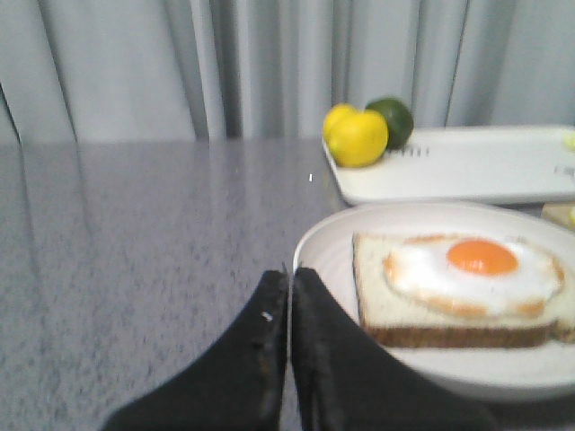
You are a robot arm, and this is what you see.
(1) What is the depth value of the spot at (142, 313)? Report lengths in inches.
Solution: Around 11.1 inches.
(2) What is the depth value of the spot at (343, 210)? Report lengths in inches.
Solution: Around 17.0 inches.
(3) What is the depth value of the spot at (94, 391)? Report lengths in inches.
Solution: Around 8.8 inches.
(4) What is the depth value of the spot at (30, 225)? Report lengths in inches.
Solution: Around 16.4 inches.
